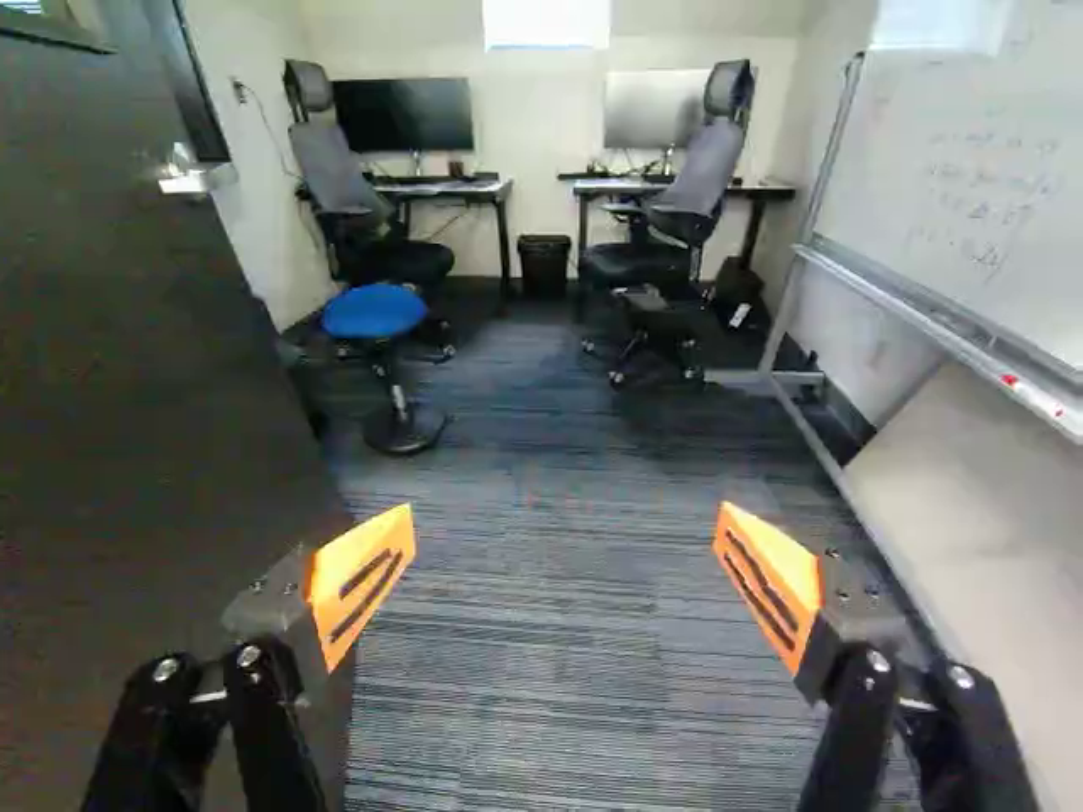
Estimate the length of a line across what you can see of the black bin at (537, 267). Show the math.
Actual span ≈ 30.7 cm
Edge pixels: (522, 267), (566, 267)
Span in the image = 566 - 522 = 44 px
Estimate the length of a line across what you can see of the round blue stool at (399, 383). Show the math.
Actual span ≈ 60.6 cm
Edge pixels: (363, 286), (424, 449)
Span in the image = √((424 - 363)² + (449 - 286)²) = 174 px
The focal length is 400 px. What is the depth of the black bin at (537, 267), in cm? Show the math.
Depth = focal length · actual span / span in the image = 400 · 30.7 / 44 = 279.1 cm
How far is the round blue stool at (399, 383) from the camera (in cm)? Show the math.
Depth = focal length · actual span / span in the image = 400 · 60.6 / 174 = 139.3 cm
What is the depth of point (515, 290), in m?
3.033
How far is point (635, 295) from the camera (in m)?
1.844
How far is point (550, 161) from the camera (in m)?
2.594
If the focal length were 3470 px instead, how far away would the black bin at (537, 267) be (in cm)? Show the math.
Depth = focal length · actual span / span in the image = 3470 · 30.7 / 44 = 2421.1 cm
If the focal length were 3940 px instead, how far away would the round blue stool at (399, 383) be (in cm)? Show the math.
Depth = focal length · actual span / span in the image = 3940 · 60.6 / 174 = 1372.2 cm
